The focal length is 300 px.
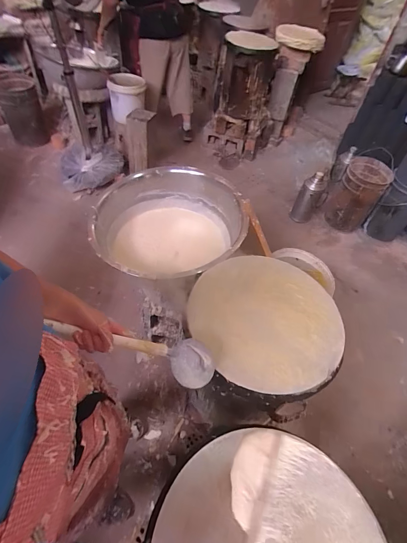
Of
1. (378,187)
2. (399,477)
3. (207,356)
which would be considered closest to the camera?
(207,356)

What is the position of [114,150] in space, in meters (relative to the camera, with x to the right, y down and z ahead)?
(-0.737, -1.002, 2.460)

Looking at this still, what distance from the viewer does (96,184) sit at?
2.20m

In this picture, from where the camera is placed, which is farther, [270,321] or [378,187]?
[378,187]

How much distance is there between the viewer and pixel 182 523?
496mm

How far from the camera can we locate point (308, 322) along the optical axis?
74.0 centimetres

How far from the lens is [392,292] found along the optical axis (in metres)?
1.81

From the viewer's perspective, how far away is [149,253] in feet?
3.91

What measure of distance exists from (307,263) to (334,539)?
80.5 centimetres

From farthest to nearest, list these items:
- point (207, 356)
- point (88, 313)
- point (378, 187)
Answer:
point (378, 187) > point (207, 356) > point (88, 313)

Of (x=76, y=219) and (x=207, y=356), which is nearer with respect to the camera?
(x=207, y=356)

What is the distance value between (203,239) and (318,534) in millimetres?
958

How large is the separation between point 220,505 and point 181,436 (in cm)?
81.3

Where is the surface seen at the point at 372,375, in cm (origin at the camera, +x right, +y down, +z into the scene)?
(87.2, 53.6, 153.2)

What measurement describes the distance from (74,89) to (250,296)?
7.024 feet

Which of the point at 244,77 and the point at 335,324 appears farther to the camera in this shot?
the point at 244,77

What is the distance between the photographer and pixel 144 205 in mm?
1254

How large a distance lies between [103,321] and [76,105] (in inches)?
85.20

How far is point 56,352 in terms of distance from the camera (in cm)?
35.0

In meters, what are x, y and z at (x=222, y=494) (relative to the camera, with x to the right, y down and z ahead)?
(0.033, 0.385, 0.515)

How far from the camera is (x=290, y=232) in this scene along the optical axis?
2199mm

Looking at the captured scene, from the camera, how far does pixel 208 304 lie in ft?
2.48

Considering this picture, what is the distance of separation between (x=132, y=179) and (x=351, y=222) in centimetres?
160.9
